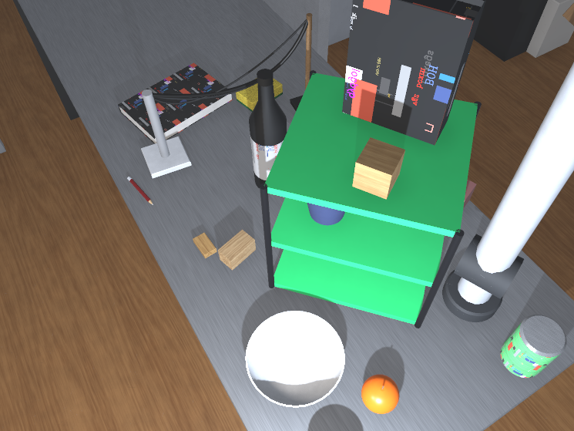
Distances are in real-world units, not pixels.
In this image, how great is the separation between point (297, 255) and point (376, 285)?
16.9cm

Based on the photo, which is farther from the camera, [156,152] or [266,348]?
[156,152]

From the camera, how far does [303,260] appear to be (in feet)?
3.442

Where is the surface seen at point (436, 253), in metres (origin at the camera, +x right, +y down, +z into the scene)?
(0.254, 0.064, 0.880)

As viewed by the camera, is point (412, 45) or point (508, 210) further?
point (508, 210)

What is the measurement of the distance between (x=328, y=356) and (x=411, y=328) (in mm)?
170

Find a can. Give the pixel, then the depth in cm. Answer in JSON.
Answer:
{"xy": [533, 345], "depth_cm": 83.8}

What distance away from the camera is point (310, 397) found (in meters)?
0.884

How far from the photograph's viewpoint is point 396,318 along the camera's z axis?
98.1 cm

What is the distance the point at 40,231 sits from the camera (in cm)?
191.8

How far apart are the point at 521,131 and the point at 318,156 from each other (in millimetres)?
1683

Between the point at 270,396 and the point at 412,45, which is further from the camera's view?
the point at 270,396

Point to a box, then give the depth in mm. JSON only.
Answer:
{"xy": [408, 53], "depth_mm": 721}

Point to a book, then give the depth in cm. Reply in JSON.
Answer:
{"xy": [176, 113], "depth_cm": 128.7}

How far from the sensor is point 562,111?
59.8 centimetres

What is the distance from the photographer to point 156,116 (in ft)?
3.651

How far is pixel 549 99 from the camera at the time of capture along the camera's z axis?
229.2cm

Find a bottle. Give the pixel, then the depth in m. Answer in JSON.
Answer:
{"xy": [266, 127], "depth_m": 1.014}

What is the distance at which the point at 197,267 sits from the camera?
3.478 feet

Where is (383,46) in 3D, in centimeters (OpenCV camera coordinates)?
(13.7, -23.9, 73.3)

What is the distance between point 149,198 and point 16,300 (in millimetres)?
911
